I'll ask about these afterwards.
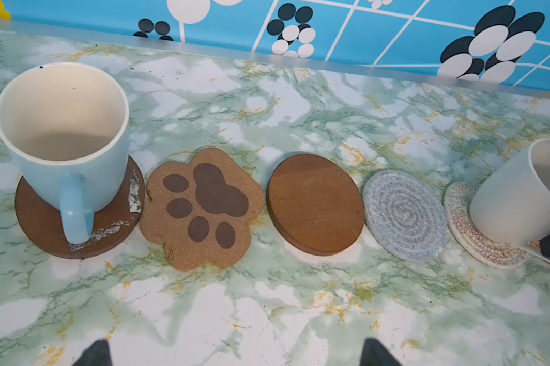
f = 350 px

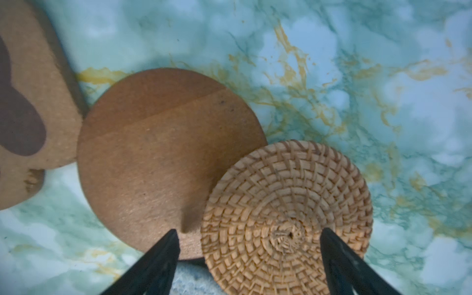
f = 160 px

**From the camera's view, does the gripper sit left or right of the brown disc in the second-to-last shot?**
right

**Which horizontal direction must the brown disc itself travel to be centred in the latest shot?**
right

